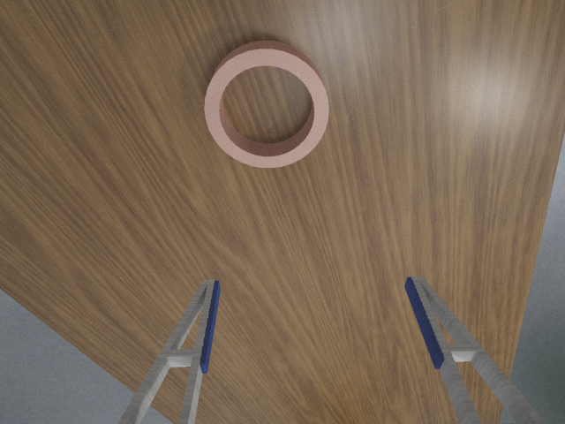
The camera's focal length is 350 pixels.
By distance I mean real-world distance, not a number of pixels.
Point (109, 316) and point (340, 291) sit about 32.1 cm from each other.
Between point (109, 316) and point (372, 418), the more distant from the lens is point (372, 418).
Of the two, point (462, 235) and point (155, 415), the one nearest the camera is point (462, 235).
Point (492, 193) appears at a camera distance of 36.2 cm.
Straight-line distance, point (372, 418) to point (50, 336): 173.7 cm.
